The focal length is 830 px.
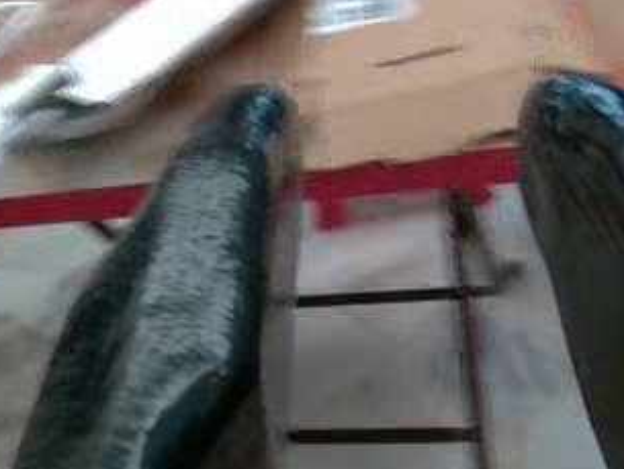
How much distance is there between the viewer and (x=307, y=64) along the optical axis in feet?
1.245

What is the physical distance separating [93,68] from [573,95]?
1.110ft

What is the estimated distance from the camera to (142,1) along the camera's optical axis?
1.796 feet

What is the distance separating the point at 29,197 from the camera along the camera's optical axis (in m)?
0.376

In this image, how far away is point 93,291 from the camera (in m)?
0.064

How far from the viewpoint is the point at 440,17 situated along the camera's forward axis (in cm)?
38.5

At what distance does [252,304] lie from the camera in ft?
0.200

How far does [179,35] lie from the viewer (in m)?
0.400

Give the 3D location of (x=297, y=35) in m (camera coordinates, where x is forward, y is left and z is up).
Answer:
(0.413, 0.007, 0.099)

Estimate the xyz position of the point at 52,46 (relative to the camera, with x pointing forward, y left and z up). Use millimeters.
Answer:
(512, 161, 116)

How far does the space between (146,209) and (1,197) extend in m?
0.337

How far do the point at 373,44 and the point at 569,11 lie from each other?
0.092 metres

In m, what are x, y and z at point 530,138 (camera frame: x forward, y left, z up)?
(0.091, -0.024, 0.011)

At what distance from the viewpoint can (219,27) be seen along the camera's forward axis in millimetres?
417

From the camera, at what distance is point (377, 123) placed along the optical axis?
0.325 meters
